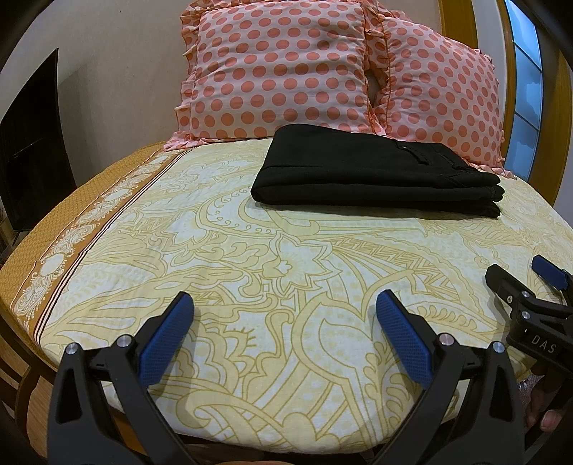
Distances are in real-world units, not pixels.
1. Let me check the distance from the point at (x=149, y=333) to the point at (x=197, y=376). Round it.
0.03 metres
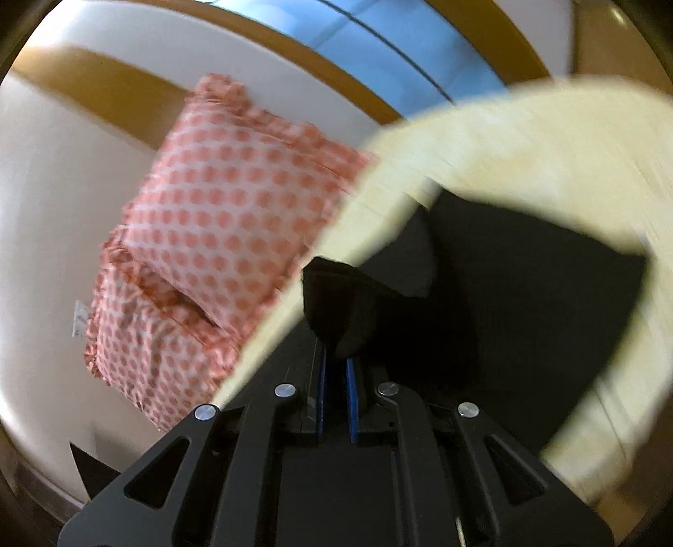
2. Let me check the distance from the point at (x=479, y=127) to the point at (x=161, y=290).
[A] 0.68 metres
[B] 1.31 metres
A
